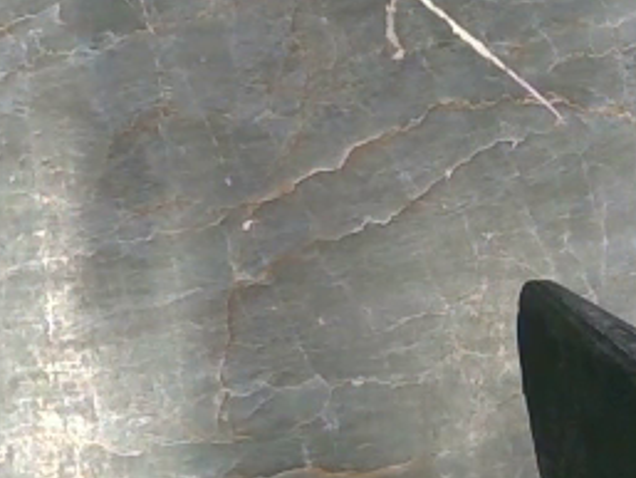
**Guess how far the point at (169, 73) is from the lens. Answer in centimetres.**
28

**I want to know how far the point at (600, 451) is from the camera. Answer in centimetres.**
12

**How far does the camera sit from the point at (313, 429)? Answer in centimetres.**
30

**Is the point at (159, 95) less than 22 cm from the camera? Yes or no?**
No.

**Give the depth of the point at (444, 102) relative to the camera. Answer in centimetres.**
30

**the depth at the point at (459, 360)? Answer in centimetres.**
30

